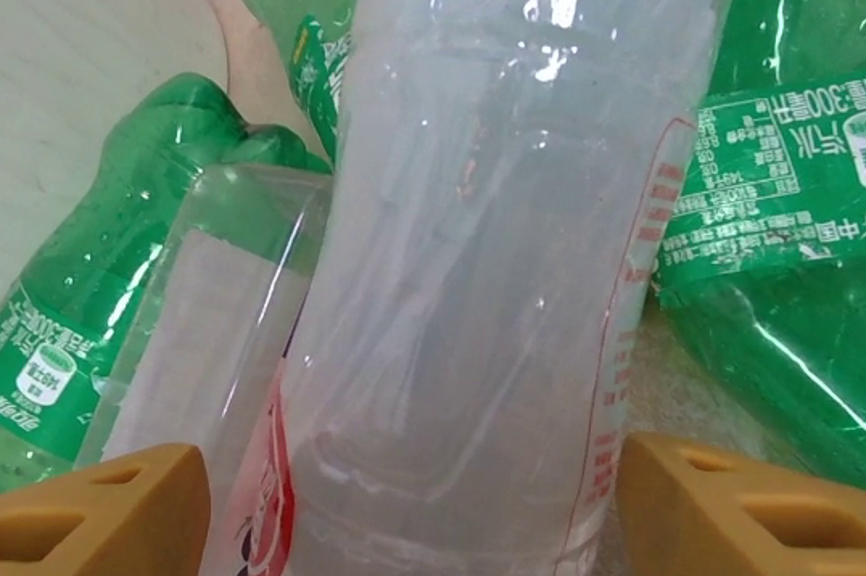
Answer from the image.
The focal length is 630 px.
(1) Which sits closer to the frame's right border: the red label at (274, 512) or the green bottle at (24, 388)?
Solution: the red label
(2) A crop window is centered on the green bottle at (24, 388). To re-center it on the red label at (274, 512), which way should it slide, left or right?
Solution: right
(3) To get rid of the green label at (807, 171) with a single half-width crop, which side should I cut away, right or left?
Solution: right
